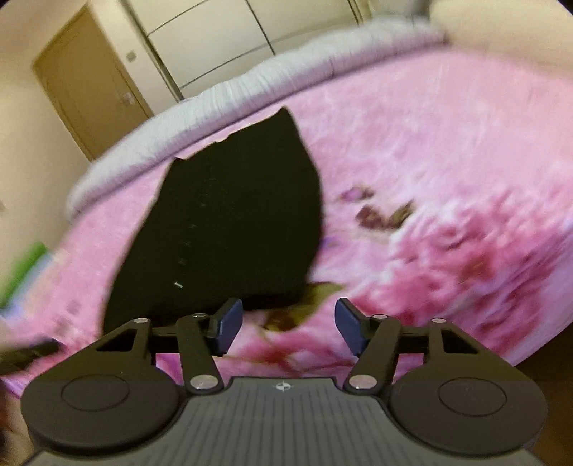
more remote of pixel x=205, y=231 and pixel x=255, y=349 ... Pixel x=205, y=231.
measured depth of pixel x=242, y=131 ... 766mm.
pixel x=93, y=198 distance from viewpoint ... 1059mm.
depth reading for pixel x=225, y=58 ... 1825mm.
